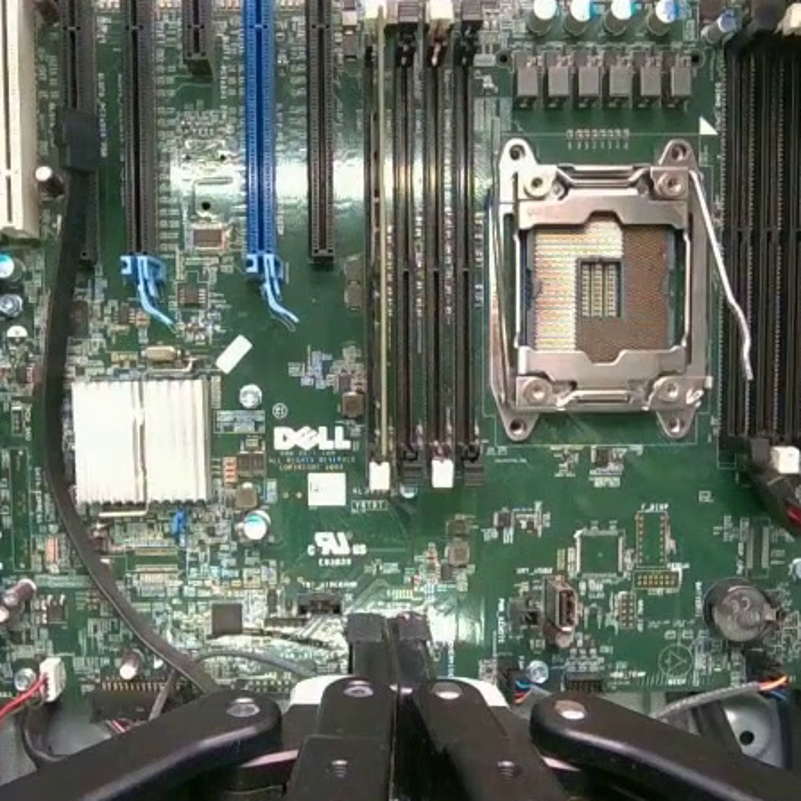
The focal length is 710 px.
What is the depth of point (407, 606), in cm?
25.0
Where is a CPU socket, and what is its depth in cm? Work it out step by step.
Position in the image: (597, 255)
Opposite edges: (598, 165), (598, 411)
Apparent size = 411 − 165 = 246 px
True size ≈ 8.3 cm
Distance = focal length × true size / apparent size = 710 × 8.3 / 246 = 24.0 cm
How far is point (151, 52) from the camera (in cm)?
23.7
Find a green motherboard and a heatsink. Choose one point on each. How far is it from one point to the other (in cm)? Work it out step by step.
Green motherboard: pixel (613, 509), depth ≈ 24.9 cm
Heatsink: pixel (138, 429), depth ≈ 23.8 cm
Difference across the image ≈ 16.7 cm
Depth difference = 24.9 − 23.8 = 1.1 cm
Total distance = √(difference across the image² + depth difference²) = √(16.7² + 1.1²) = 16.7 cm
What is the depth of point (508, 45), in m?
0.240
